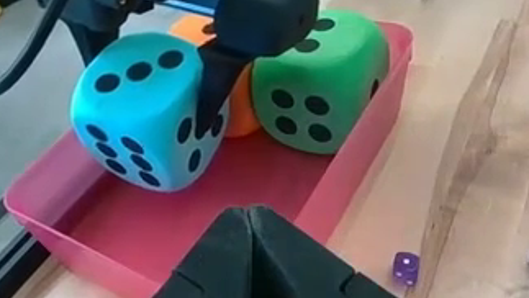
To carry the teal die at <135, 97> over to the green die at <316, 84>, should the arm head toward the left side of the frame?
No.
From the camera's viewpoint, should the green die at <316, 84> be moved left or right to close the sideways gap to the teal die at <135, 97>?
Left.
